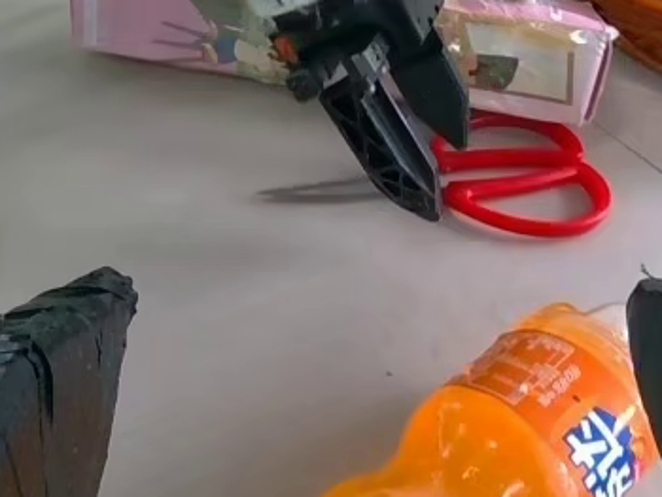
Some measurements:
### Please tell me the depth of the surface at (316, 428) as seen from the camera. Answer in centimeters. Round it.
About 26 centimeters.

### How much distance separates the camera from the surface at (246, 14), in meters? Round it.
About 0.36 meters.

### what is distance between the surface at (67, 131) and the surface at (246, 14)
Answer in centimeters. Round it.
About 10 centimeters.

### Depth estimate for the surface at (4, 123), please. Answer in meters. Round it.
About 0.36 meters.

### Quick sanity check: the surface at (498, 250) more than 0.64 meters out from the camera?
No.

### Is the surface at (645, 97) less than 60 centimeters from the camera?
Yes.

